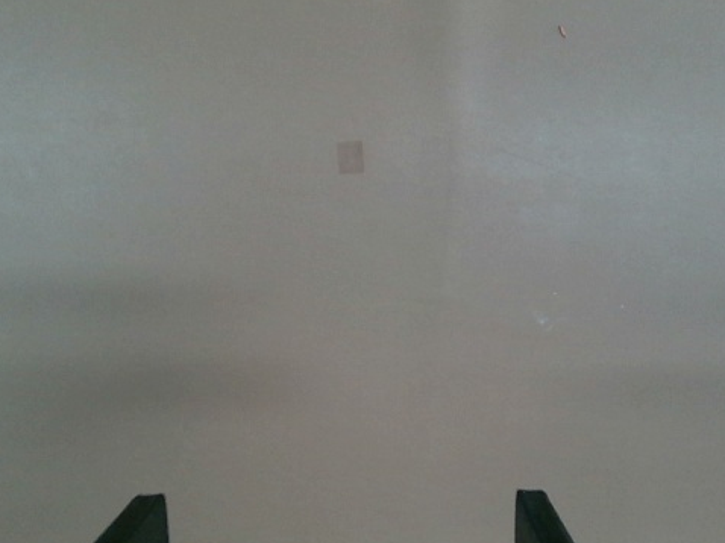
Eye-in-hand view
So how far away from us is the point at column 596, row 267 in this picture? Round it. 57 cm
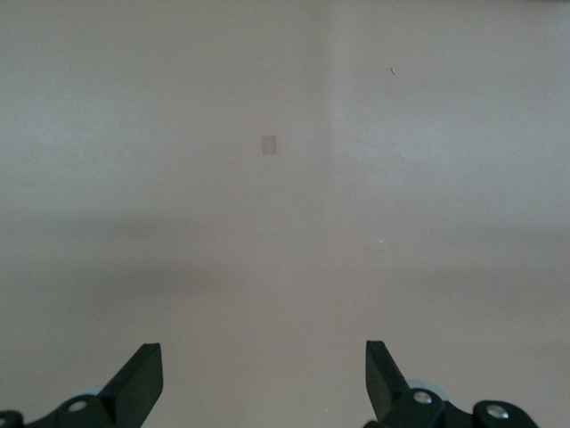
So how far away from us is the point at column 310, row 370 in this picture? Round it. 61 cm
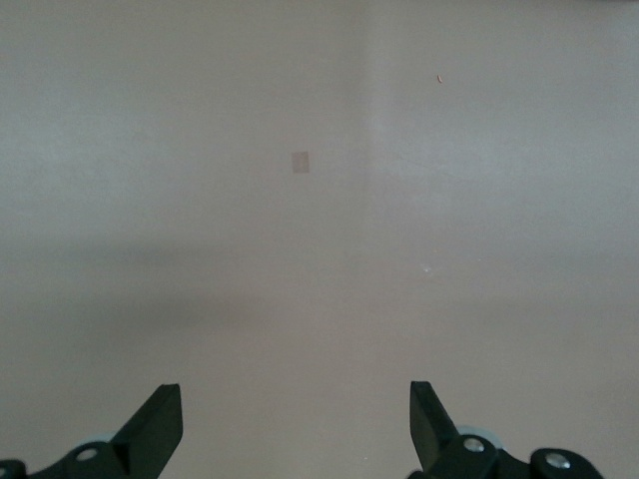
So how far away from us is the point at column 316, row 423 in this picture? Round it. 61 cm
